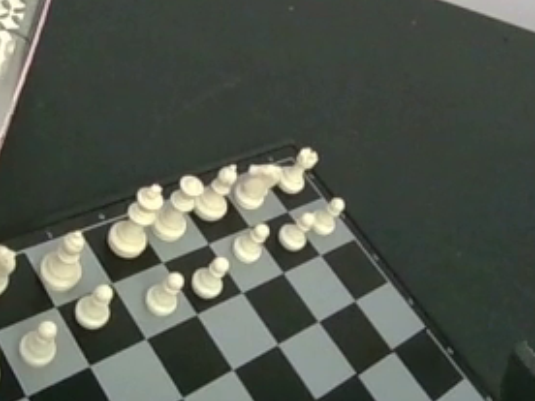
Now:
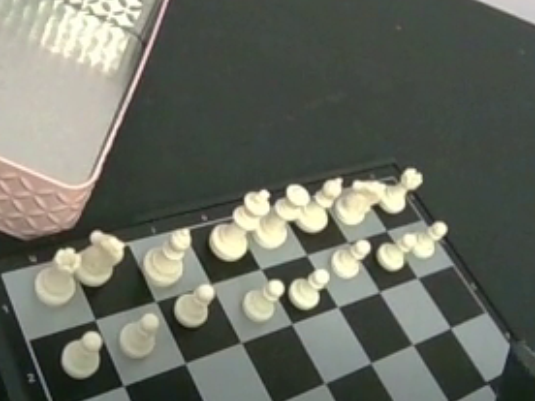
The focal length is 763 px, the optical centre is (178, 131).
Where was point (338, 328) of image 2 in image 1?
[243, 313]
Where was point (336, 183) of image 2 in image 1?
[230, 169]
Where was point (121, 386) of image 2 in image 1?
[23, 397]
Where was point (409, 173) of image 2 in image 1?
[305, 152]
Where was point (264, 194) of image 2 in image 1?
[156, 189]
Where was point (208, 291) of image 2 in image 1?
[106, 291]
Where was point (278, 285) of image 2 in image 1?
[177, 278]
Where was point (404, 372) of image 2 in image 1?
[311, 350]
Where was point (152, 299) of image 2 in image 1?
[51, 304]
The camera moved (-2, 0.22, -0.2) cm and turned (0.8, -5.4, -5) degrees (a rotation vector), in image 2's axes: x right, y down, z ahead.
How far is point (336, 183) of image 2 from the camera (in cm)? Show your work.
Match in image 1: (230, 169)
Lens distortion: small
With the camera's turn undone = (230, 169) rotated by (-0.8, 5.4, 5) degrees = (299, 188)
Parallax in x = 299 - 336 = -37 px
Pixels from centre = 299 - 178 = 121 px
Depth = (focal length * move right - pixels from centre * move ahead) / parallax = (763 * (-2) - 121 * (-0.2)) / (-37) = (-1526 - (-24.2)) / (-37) = -1501.8 / (-37) = 40.6 cm
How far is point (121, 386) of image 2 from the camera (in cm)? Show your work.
Match in image 1: (23, 397)
Lens distortion: small
With the camera's turn undone = (23, 397) rotated by (-0.8, 5.4, 5) degrees = (73, 393)
Parallax in x = 73 - 121 = -48 px
Pixels from centre = 73 - 178 = -105 px
Depth = (focal length * move right - pixels from centre * move ahead) / parallax = (763 * (-2) - (-105) * (-0.2)) / (-48) = (-1526 - 21) / (-48) = -1547 / (-48) = 32.2 cm
